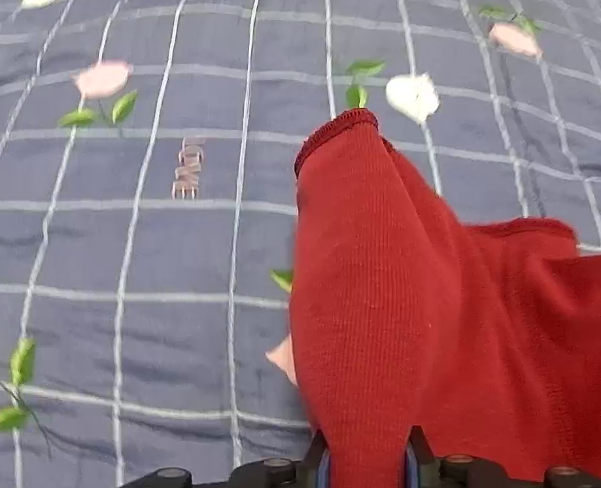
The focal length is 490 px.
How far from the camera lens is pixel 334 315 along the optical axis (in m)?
0.150

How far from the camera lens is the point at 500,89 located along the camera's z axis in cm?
39.0

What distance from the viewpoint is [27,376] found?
0.857ft

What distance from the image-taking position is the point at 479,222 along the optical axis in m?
0.327

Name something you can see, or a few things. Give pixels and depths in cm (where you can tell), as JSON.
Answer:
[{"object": "red knit garment", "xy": [429, 295]}, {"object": "blue quilt", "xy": [114, 262], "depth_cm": 30.1}]

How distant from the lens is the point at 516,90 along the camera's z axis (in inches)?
15.42

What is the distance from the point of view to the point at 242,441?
0.255 meters

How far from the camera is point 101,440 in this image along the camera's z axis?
0.248 metres

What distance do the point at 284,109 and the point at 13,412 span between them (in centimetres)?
28.8

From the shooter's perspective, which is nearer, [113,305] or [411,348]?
[411,348]

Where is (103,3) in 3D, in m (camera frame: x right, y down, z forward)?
(-0.208, -0.254, 0.430)

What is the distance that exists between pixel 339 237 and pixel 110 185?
226mm

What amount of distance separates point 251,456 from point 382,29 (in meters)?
0.368

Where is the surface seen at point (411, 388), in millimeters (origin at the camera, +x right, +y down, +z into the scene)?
(32, 42, 134)

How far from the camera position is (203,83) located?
1.253 ft

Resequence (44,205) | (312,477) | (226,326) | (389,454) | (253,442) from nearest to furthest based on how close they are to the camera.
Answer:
(312,477) → (389,454) → (253,442) → (226,326) → (44,205)

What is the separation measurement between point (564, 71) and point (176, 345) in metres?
0.425

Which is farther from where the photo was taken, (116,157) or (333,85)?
(333,85)
